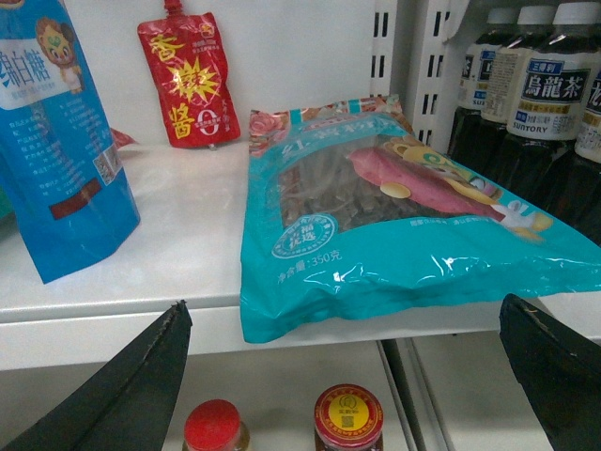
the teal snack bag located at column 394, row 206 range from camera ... 23 centimeters
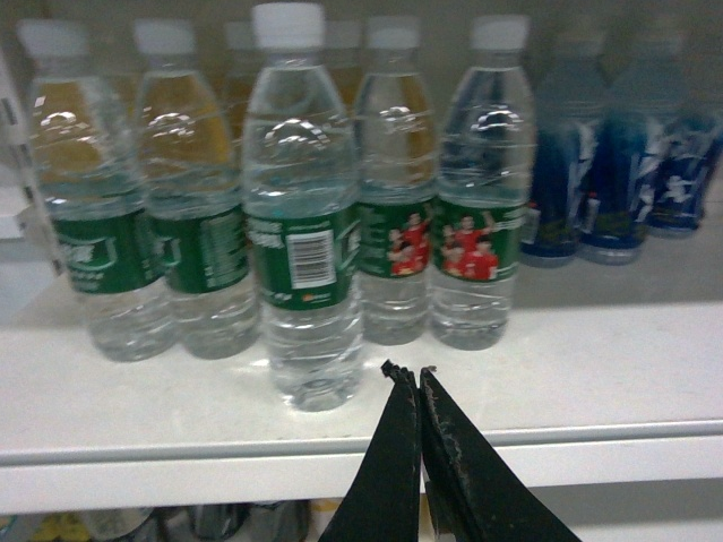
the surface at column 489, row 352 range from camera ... 34 centimeters
